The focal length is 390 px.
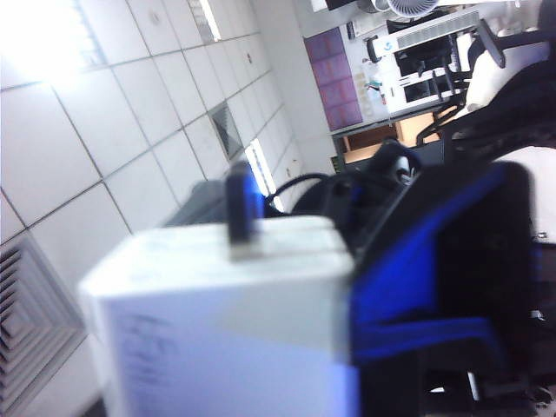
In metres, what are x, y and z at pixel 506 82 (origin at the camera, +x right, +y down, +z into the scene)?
(0.874, -0.487, 1.557)

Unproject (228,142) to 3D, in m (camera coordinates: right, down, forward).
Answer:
(-0.520, -0.607, 3.725)

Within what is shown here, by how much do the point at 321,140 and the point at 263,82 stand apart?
1142 mm

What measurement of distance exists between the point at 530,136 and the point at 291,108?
4.096m

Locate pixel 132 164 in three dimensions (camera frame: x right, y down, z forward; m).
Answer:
(-0.921, -0.260, 2.422)

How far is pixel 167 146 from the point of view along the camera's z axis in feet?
9.178

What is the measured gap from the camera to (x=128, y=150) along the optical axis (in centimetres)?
241.1

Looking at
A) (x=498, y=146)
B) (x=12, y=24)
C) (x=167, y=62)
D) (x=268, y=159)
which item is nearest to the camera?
(x=498, y=146)

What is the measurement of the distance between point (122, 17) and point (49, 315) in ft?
6.415

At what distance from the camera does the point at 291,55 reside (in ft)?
16.977

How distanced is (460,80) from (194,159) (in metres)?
2.371

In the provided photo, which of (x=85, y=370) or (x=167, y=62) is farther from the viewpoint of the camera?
(x=167, y=62)

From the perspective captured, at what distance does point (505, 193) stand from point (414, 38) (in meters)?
3.675

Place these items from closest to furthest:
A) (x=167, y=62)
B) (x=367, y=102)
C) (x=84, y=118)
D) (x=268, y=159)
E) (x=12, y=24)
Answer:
(x=12, y=24)
(x=84, y=118)
(x=167, y=62)
(x=268, y=159)
(x=367, y=102)

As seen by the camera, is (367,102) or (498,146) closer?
(498,146)

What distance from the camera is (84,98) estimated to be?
217.0cm

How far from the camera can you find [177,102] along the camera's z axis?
120.31 inches

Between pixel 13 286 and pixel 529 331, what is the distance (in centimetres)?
189.2

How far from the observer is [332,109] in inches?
209.16

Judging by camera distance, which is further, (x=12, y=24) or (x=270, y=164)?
(x=270, y=164)

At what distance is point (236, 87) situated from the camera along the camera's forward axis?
413.9 centimetres

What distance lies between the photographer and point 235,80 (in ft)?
13.708

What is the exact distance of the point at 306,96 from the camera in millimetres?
5319
